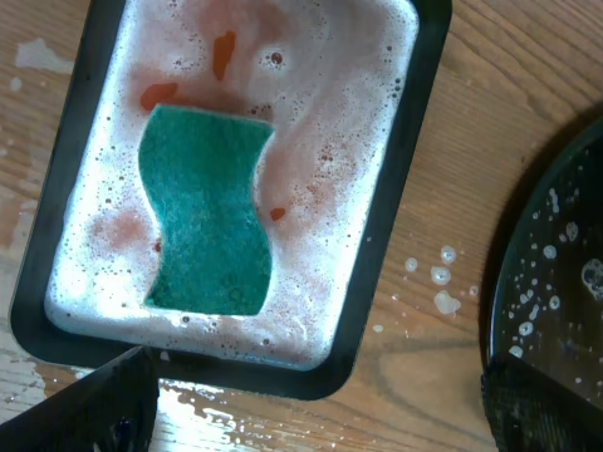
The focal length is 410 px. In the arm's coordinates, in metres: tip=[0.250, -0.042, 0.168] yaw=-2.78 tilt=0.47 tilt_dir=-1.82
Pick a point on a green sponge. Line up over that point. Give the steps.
Green sponge: at (207, 214)
Going straight down, the gripper lands at: (246, 265)
Gap right in the picture ≈ -0.021 m
Gap up in the picture ≈ 0.030 m
Picture right, in the arm's axes = (cos(yaw), sin(yaw)) = (cos(-2.78), sin(-2.78)) = (-0.935, -0.354)
Picture up, in the arm's axes = (-sin(yaw), cos(yaw)) = (0.354, -0.935)
Move = gap right × picture right + gap up × picture up = -0.021 × (-0.935, -0.354) + 0.030 × (0.354, -0.935) = (0.030, -0.021) m
New position = tip + move = (0.250, -0.042) + (0.030, -0.021) = (0.280, -0.063) m
Length of the move = √(0.030² + (-0.021)²) = 0.037 m
Lined up before the move (within 0.02 m)? 0.037 ≥ 0.02, so no
